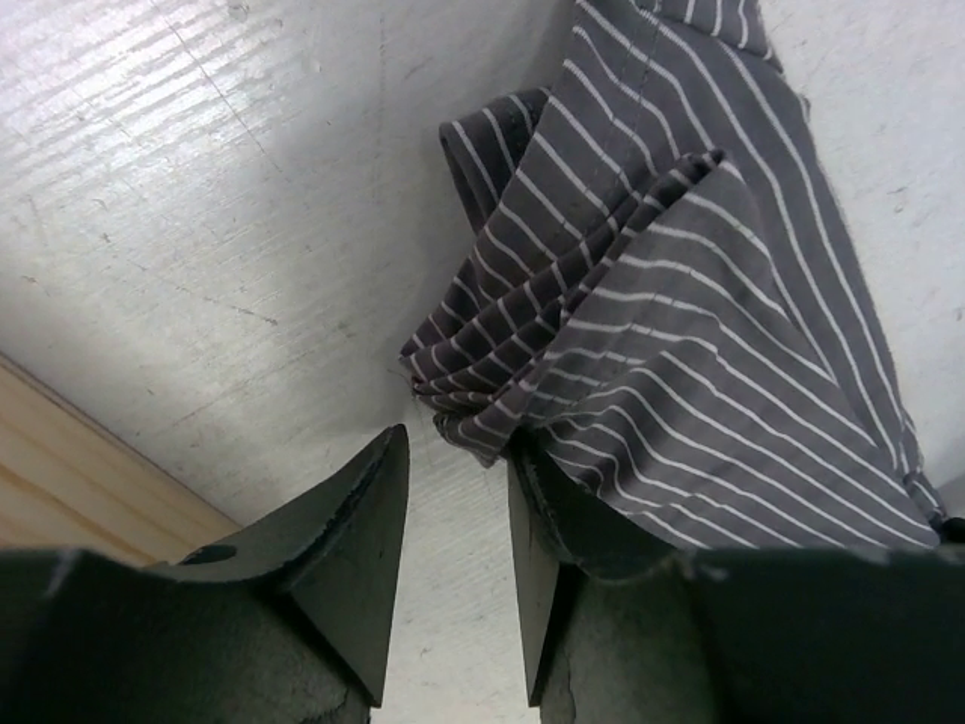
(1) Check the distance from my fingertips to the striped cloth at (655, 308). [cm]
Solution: 5.7 centimeters
